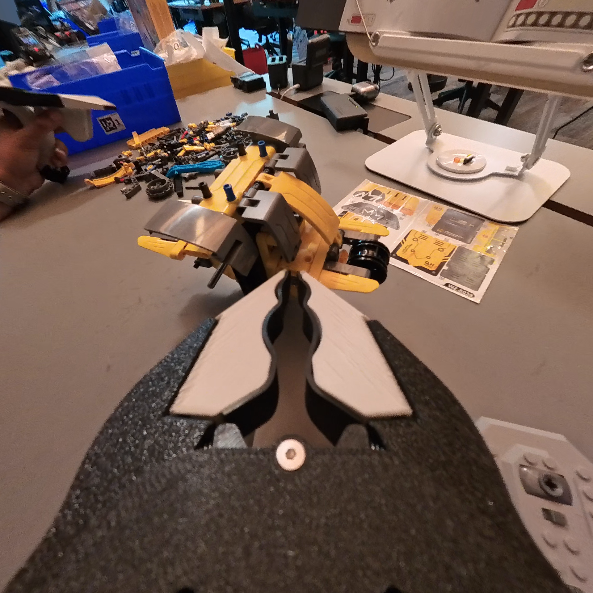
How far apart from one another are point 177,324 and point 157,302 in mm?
41

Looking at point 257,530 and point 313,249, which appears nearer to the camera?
point 257,530

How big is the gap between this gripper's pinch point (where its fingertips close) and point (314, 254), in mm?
24

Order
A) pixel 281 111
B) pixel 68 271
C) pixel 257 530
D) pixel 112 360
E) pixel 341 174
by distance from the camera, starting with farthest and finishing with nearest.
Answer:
pixel 281 111 → pixel 341 174 → pixel 68 271 → pixel 112 360 → pixel 257 530

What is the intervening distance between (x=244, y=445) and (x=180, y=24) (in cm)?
585.1

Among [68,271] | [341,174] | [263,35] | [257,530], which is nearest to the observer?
[257,530]

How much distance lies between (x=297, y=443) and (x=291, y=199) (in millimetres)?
130

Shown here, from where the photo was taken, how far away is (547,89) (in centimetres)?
19.7

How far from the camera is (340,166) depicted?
389mm

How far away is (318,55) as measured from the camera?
0.57 m

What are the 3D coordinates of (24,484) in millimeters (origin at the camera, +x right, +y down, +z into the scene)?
(-187, 129, 171)

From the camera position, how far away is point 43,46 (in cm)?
61.5

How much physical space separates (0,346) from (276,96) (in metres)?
0.71

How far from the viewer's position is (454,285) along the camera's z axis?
238 mm

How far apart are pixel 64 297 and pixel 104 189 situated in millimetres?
234

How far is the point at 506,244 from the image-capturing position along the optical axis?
26.3 centimetres

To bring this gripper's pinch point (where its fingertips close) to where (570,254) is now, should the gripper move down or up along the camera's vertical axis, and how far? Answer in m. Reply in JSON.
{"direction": "up", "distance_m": 0.028}

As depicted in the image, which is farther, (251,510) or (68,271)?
(68,271)

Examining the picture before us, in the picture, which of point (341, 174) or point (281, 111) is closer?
point (341, 174)

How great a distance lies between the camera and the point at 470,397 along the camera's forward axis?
17.9 centimetres

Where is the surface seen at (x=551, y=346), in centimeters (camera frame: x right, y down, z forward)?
(20.1, 3.9, 19.6)

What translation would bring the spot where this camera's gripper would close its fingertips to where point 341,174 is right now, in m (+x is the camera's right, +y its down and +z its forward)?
(0.067, -0.170, 0.223)

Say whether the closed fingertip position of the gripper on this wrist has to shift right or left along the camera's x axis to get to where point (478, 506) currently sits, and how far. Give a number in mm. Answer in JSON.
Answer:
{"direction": "right", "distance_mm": 35}

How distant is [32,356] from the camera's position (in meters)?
0.23

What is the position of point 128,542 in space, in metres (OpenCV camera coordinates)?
(-0.028, 0.040, 0.041)

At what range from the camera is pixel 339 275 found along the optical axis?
0.537 ft

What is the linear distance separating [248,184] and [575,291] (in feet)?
0.97
